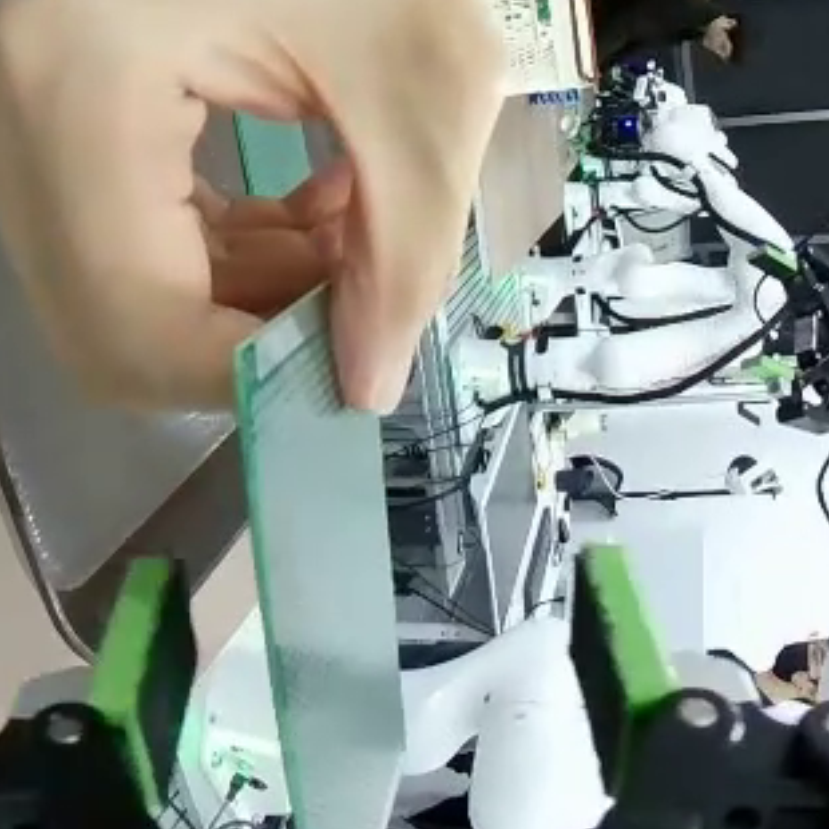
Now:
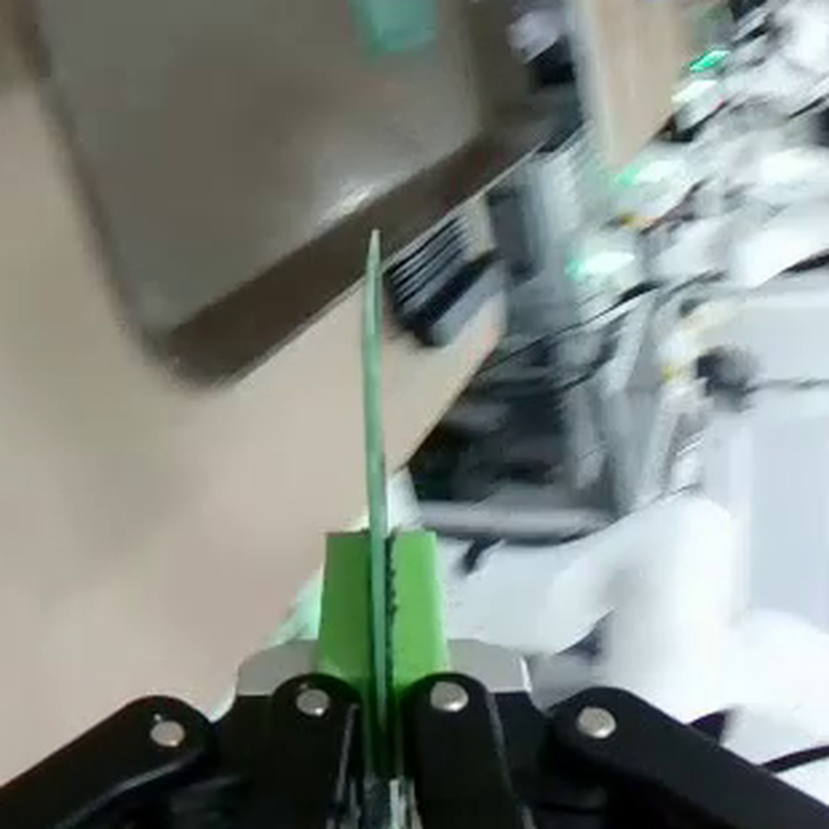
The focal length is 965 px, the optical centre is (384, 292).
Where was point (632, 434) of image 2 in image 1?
[498, 543]
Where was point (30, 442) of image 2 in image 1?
out of view
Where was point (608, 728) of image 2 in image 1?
on the gripper
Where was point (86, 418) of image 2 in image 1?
out of view
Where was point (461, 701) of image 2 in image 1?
on the gripper
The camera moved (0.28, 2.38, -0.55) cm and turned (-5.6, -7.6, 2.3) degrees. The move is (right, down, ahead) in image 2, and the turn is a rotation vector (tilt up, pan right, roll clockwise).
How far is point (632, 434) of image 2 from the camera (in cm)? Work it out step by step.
In image 1: (498, 543)
Lens distortion: small
Without the rotation = (498, 543) rotated by (5.6, 7.6, -2.3) degrees = (635, 442)
Disparity in y = 442 - 434 = 8 px, too small to triangulate
Depth by eye ≈ 219.3 cm
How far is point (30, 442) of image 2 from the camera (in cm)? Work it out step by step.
In image 1: out of view, so can't triangulate
Depth by eye ≈ 47.7 cm
